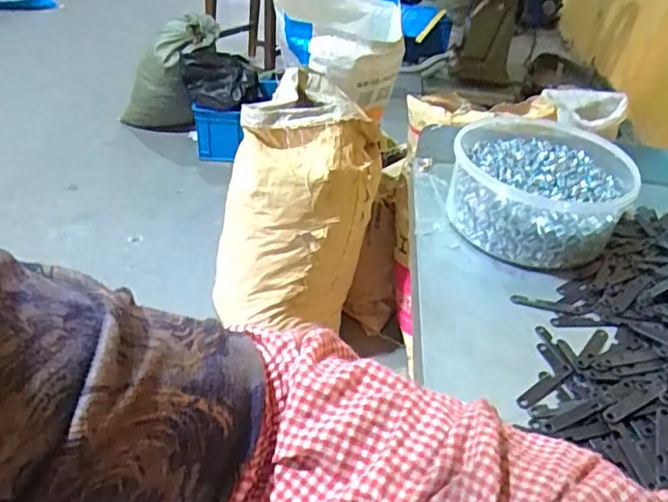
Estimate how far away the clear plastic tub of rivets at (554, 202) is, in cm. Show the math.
Edges: (447, 193), (639, 192)
Real size: about 17.2 cm
Apparent size = sqrt((639 - 447)^2 + (193 - 192)^2) = 192 px
Focal length: about 590 px
Depth = focal length * real size / apparent size = 590 * 17.2 / 192 = 52.9 cm
